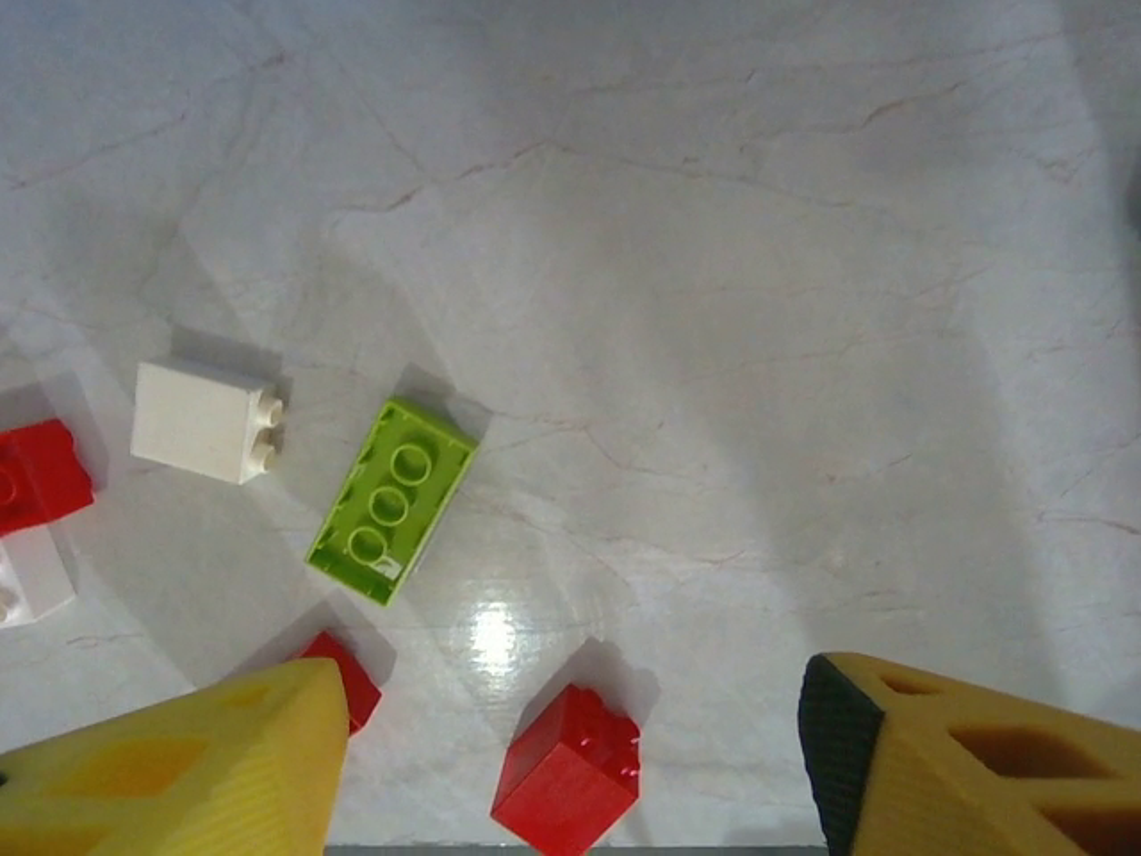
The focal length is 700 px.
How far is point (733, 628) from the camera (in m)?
0.23
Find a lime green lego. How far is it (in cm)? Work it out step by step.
Position in the image: (414, 459)
Endpoints: (346, 477), (435, 523)
Apparent size = √((435 − 346)² + (523 − 477)²) = 100 px
Real size ≈ 3.2 cm
Depth = focal length × real size ÷ apparent size = 700 × 3.2 ÷ 100 = 22.4 cm
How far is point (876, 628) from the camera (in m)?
0.23
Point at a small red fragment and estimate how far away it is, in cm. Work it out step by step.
Position in the image: (567, 780)
Endpoints: (525, 733), (616, 821)
Apparent size = √((616 − 525)² + (821 − 733)²) = 127 px
Real size ≈ 4.1 cm
Depth = focal length × real size ÷ apparent size = 700 × 4.1 ÷ 127 = 22.6 cm
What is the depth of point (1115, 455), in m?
0.21
